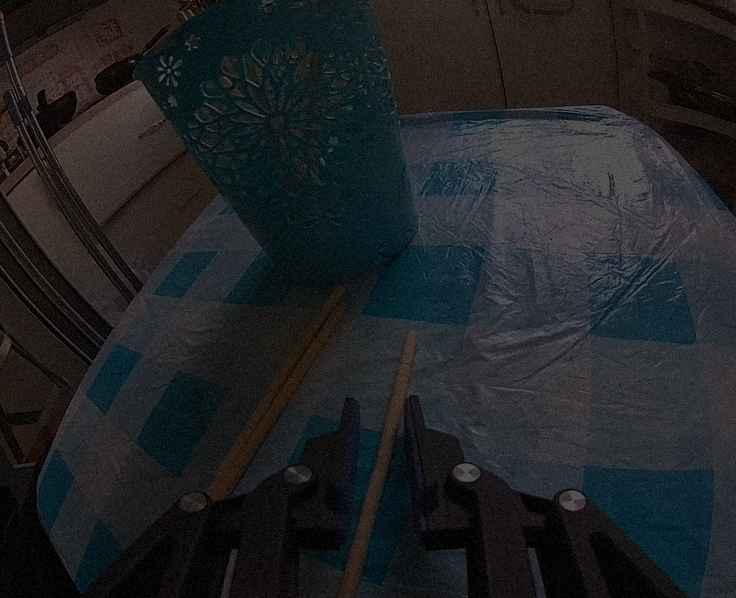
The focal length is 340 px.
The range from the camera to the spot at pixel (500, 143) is 27 cm.
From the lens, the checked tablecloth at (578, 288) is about 14 cm away.
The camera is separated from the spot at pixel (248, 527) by 6 cm.
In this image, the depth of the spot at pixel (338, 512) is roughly 7 cm.
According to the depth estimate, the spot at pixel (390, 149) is 16 cm from the camera.
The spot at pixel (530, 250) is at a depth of 17 cm.
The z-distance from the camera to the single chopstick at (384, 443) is 12 cm.
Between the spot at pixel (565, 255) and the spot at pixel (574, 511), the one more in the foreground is the spot at pixel (574, 511).
